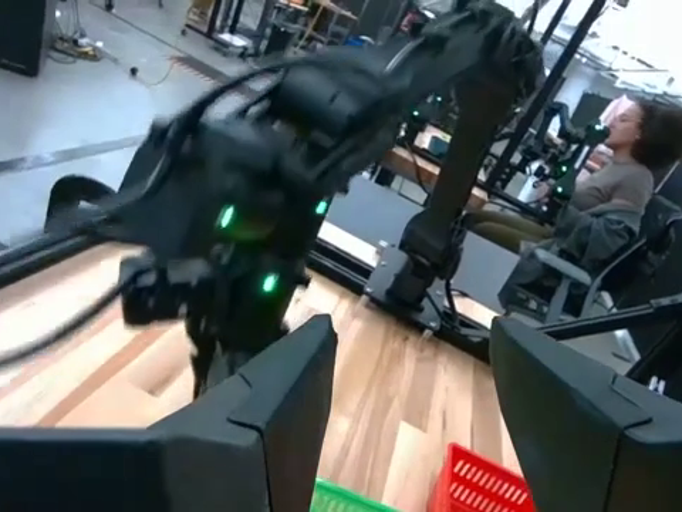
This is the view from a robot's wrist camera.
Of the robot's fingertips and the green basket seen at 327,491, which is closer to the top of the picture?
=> The robot's fingertips.
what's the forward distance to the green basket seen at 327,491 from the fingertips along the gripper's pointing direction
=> About 17 centimeters.
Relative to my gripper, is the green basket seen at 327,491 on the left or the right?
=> Left.
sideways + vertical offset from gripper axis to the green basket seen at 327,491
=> 5 centimeters to the left, 23 centimeters down.
